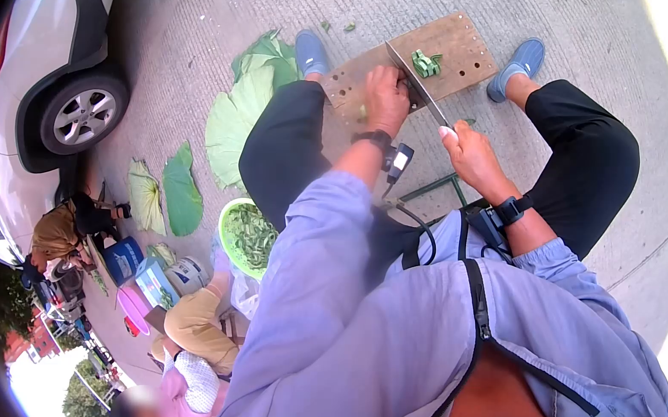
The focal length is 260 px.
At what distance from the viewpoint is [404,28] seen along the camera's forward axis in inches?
24.24

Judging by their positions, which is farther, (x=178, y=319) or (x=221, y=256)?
(x=221, y=256)

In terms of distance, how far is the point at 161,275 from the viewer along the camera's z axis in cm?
93.9

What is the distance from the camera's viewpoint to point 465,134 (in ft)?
1.22

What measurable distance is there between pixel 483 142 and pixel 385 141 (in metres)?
0.16

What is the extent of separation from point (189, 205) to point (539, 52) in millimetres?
1449

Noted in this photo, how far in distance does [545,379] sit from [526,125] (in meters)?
0.73

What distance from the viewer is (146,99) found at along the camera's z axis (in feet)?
3.24

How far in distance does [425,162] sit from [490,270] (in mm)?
571

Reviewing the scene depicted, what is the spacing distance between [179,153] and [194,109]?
220 millimetres

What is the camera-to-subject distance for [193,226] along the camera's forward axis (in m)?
1.14

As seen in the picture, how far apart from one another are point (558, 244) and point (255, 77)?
932 mm

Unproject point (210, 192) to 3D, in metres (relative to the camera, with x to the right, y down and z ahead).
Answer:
(-0.522, -0.061, 1.022)

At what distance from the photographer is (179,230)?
1.17 metres

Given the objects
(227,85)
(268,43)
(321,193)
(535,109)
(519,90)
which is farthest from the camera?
(227,85)

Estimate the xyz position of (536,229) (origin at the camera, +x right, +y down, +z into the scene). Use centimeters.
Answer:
(29.8, 3.5, 30.5)

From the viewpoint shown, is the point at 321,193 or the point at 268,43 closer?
the point at 321,193

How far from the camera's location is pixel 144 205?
3.840 ft

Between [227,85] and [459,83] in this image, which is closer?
[459,83]

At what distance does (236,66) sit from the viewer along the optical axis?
2.644 feet

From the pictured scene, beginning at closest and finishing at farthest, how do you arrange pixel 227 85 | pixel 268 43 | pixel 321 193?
pixel 321 193, pixel 268 43, pixel 227 85

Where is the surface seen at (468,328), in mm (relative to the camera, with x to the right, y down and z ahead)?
(112, 106, 188)

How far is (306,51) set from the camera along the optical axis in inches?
26.36
